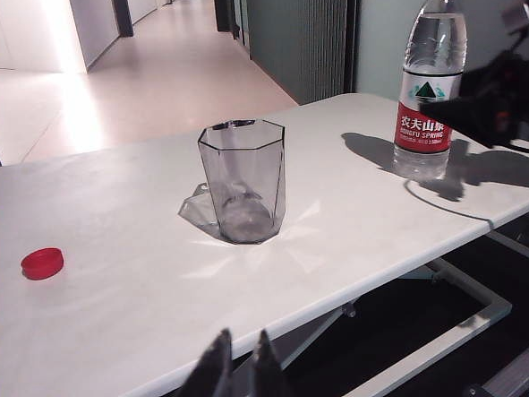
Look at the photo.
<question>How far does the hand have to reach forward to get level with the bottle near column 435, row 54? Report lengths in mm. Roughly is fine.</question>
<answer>383</answer>
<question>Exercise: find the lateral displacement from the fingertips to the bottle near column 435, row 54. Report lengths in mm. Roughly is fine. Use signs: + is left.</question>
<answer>-167</answer>
